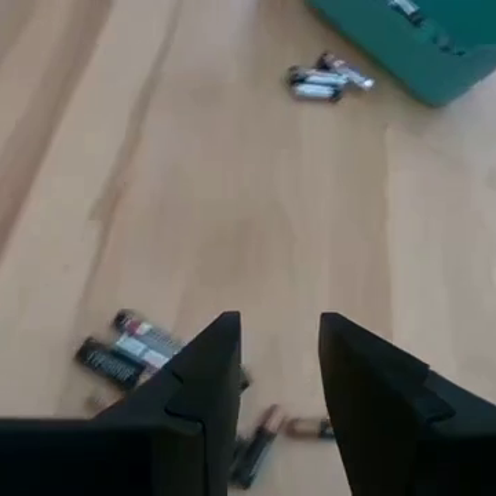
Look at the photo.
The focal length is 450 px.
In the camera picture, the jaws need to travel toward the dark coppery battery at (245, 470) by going down.
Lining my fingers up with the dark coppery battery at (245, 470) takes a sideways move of 0.008 meters to the left.
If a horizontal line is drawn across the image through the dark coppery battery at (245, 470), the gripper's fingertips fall above it.
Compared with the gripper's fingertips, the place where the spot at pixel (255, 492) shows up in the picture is lower.
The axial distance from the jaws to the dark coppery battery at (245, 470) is 0.070 meters.
